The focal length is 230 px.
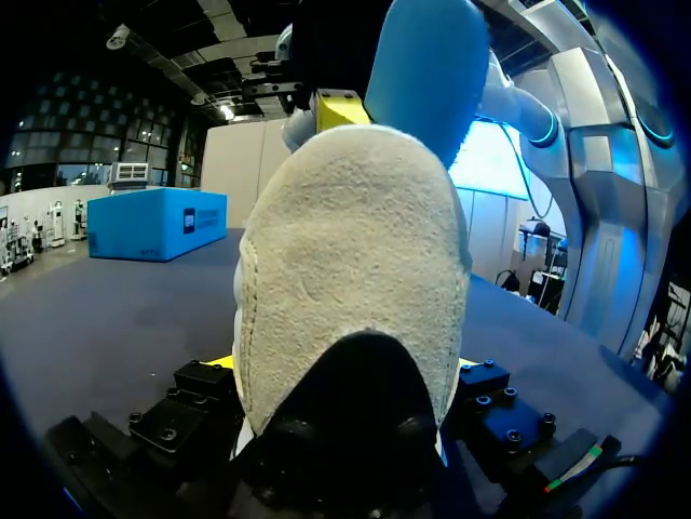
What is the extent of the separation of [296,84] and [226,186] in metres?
2.655

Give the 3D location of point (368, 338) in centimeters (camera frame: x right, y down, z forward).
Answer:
(0.5, 1.6, 4.8)

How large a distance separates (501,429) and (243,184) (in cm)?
269.8

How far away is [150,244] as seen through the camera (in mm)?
324

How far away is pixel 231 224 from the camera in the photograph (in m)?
2.391

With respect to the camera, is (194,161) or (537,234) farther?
(194,161)

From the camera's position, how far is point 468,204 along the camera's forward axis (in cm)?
217.0

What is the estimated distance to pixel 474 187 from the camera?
5.205 feet

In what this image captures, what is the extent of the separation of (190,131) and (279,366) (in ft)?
22.986

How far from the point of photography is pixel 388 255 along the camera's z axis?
52 mm

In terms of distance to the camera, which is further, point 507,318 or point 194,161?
point 194,161

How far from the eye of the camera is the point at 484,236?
7.332 ft

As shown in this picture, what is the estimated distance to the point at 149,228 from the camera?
315mm

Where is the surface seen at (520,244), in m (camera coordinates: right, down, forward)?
(2.256, -0.253, 2.256)

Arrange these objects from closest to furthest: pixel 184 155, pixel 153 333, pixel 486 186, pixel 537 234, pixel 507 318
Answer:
pixel 153 333
pixel 507 318
pixel 486 186
pixel 537 234
pixel 184 155

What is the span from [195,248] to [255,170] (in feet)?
6.990

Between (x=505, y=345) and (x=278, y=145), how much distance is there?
2576 millimetres

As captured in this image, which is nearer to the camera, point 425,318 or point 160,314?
point 425,318

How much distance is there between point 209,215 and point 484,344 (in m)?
0.647

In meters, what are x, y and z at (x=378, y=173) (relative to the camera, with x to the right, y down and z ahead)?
(0.009, -0.022, 0.053)

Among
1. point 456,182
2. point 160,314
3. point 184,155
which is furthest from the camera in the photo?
point 184,155

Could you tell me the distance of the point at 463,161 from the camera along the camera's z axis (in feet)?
5.239

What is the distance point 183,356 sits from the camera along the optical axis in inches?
4.98
